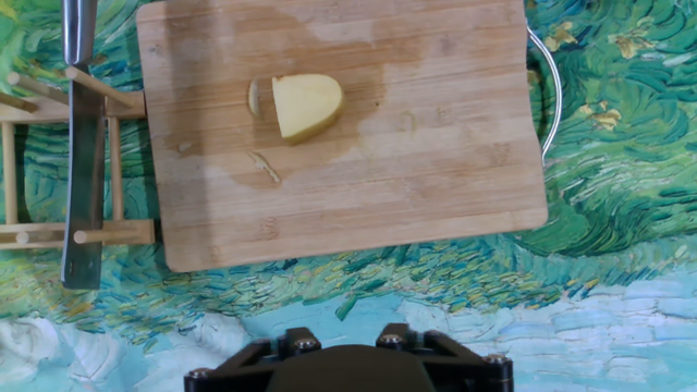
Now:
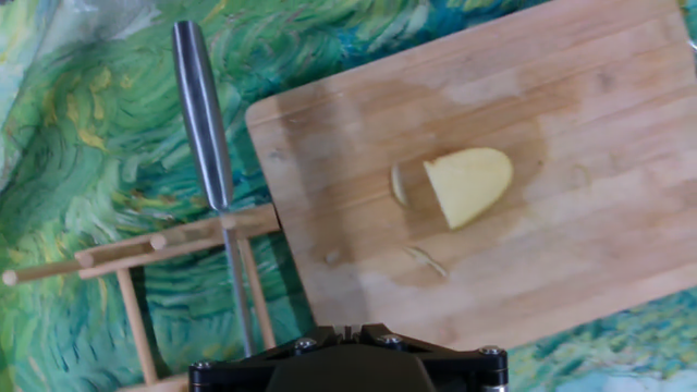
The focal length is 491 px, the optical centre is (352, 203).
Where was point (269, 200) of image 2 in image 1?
[141, 89]
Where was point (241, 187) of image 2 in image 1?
[123, 76]
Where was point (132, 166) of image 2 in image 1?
[35, 38]
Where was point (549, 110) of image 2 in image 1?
[393, 60]
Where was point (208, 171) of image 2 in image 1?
[69, 33]
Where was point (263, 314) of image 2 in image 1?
[116, 187]
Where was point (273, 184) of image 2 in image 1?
[147, 75]
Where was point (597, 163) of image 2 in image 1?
[424, 114]
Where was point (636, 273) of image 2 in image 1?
[438, 213]
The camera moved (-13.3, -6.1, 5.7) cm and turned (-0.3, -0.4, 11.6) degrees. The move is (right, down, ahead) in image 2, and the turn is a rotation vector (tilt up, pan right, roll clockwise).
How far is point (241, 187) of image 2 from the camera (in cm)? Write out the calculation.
Same point in image 1: (123, 76)
Lens distortion: small
With the camera's turn undone = (123, 76) rotated by (0.3, 0.4, -11.6) degrees = (106, 122)
Parallax in x = 106 - 241 = -135 px
Pixels from centre = 106 - 352 = -246 px
Depth = (focal length * move right - pixels from centre * move ahead) / parallax = (491 * (-13.3) - (-246) * 5.7) / (-135) = (-6530.3 - (-1402.2)) / (-135) = -5128.1 / (-135) = 38.0 cm
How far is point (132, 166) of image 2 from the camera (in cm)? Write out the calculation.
Same point in image 1: (35, 38)
Lens distortion: small
With the camera's turn undone = (35, 38) rotated by (0.3, 0.4, -11.6) degrees = (13, 103)
Parallax in x = 13 - 132 = -119 px
Pixels from centre = 13 - 352 = -339 px
Depth = (focal length * move right - pixels from centre * move ahead) / parallax = (491 * (-13.3) - (-339) * 5.7) / (-119) = (-6530.3 - (-1932.3)) / (-119) = -4598 / (-119) = 38.6 cm
